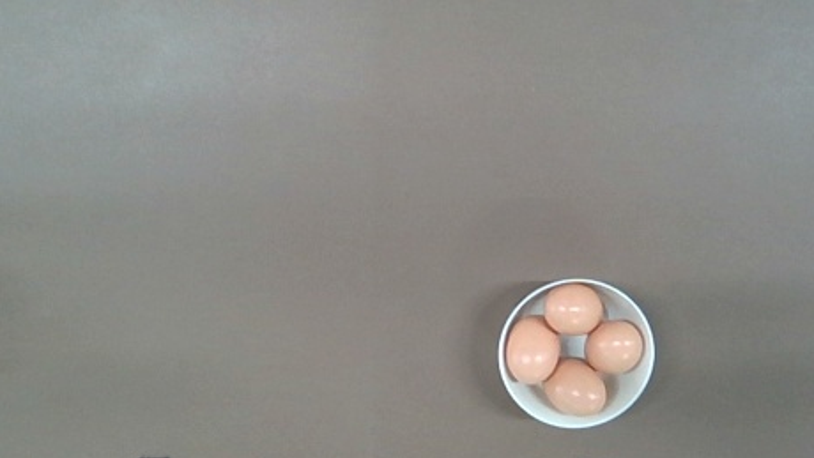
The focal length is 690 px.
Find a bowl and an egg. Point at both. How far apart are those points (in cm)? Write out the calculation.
Bowl: pixel (623, 388), depth ≈ 53.2 cm
Egg: pixel (533, 343), depth ≈ 52.2 cm
Difference across the image ≈ 8.1 cm
Depth difference = 53.2 − 52.2 = 1.0 cm
Distance = √(difference across the image² + depth difference²) = √(8.1² + 1.0²) = 8.2 cm
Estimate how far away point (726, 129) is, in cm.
54.2
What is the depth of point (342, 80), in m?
0.549
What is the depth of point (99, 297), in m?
0.581
